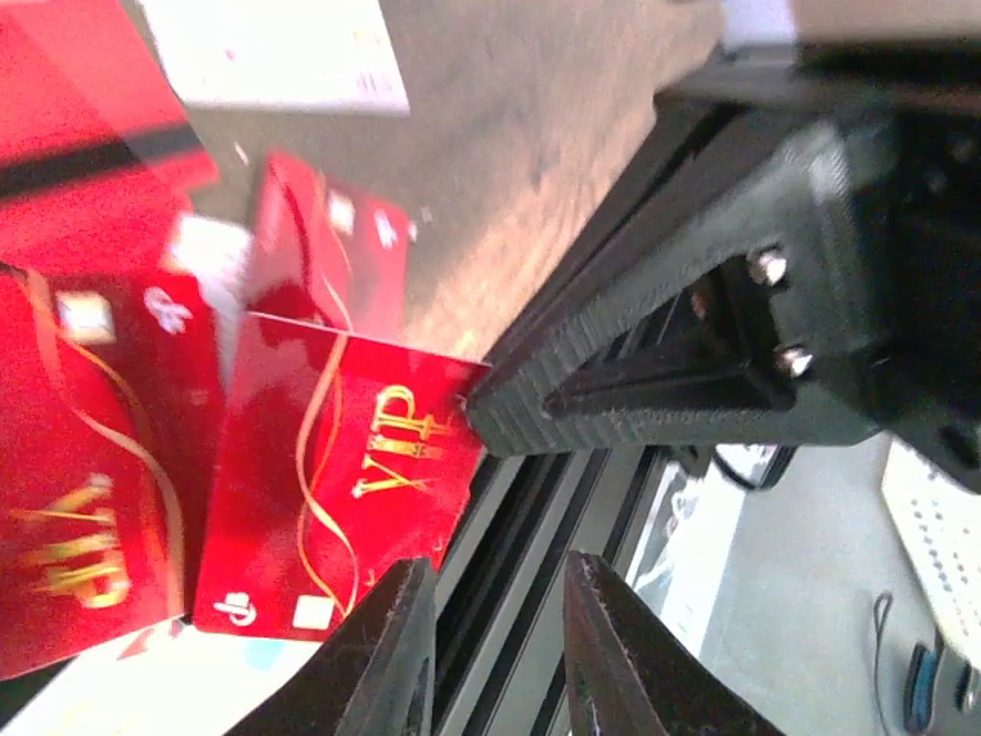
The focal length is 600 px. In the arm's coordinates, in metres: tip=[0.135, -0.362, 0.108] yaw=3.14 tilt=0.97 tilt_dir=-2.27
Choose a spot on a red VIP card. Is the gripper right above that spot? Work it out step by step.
Red VIP card: pixel (348, 451)
Where the gripper would land: (327, 574)
Error right in the image ≈ -0.005 m, after correcting for the viewing angle (in raw pixels, the point is right of the landing spot)
Error up in the image ≈ 0.025 m
Image right, in the arm's axes = (cos(yaw), sin(yaw)) = (cos(3.14), sin(3.14)) = (-1.000, 0.002)
Image up, in the arm's axes = (-sin(yaw), cos(yaw)) = (-0.002, -1.000)
Move = error right × image right + error up × image up = -0.005 × (-1.000, 0.002) + 0.025 × (-0.002, -1.000) = (0.005, -0.025) m
Goal = tip + move = (0.135, -0.362) + (0.005, -0.025) = (0.140, -0.387) m
Distance to move = √(0.005² + (-0.025)²) = 0.025 m
Lined up (within 0.02 m)? 0.025 ≥ 0.02, so no
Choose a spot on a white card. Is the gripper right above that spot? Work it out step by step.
White card: pixel (301, 54)
Where the gripper would land: (327, 574)
Error right in the image ≈ -0.003 m
Error up in the image ≈ 0.162 m
Image right, in the arm's axes = (cos(yaw), sin(yaw)) = (cos(3.14), sin(3.14)) = (-1.000, 0.002)
Image up, in the arm's axes = (-sin(yaw), cos(yaw)) = (-0.002, -1.000)
Move = error right × image right + error up × image up = -0.003 × (-1.000, 0.002) + 0.162 × (-0.002, -1.000) = (0.003, -0.162) m
Goal = tip + move = (0.135, -0.362) + (0.003, -0.162) = (0.138, -0.524) m
Distance to move = √(0.003² + (-0.162)²) = 0.162 m
Lined up (within 0.02 m)? 0.162 ≥ 0.02, so no
